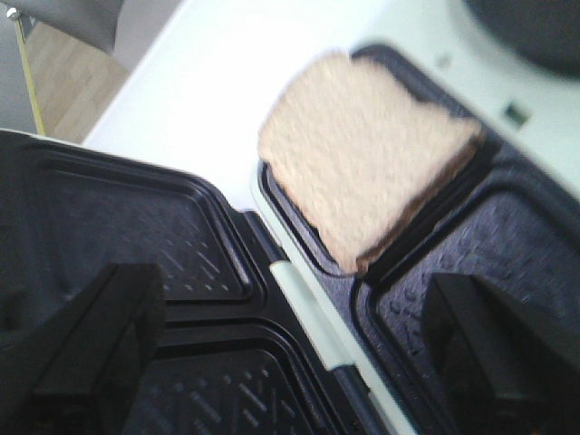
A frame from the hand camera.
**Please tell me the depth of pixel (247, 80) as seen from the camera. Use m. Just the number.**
0.476

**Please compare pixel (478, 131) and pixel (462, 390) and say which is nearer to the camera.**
pixel (462, 390)

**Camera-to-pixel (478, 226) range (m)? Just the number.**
0.247

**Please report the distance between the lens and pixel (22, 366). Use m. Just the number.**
0.071

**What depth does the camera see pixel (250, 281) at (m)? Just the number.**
0.278

